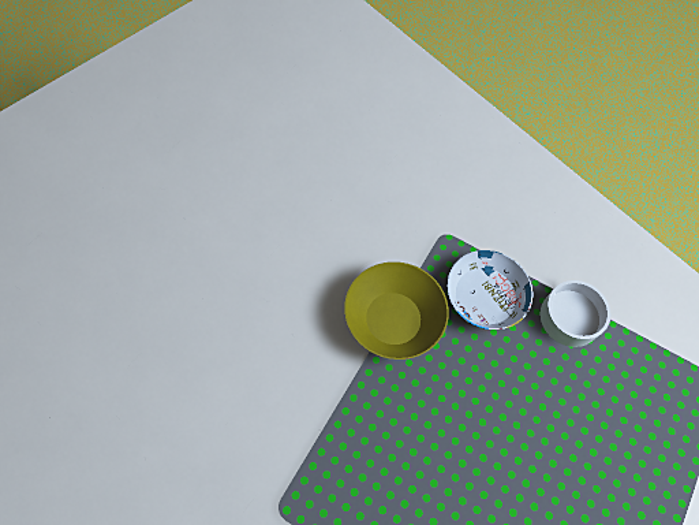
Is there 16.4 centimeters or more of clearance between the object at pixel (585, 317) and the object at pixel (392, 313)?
no
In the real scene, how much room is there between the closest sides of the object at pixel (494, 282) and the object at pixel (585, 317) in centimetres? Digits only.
1.4
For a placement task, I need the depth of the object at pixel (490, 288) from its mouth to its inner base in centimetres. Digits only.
1.6
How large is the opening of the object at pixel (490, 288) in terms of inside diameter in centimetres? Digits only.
7.4
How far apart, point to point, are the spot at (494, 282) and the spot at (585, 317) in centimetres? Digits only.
8.6
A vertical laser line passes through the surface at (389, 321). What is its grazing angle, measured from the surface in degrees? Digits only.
90
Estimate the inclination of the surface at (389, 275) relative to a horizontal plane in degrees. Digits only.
51
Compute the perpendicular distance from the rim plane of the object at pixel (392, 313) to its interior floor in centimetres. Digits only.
2.3
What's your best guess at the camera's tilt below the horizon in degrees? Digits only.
65
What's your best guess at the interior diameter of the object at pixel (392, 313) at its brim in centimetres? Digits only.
8.7
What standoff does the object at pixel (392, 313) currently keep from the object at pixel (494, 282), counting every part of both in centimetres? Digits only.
0.8
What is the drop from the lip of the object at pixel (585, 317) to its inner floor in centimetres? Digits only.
1.7
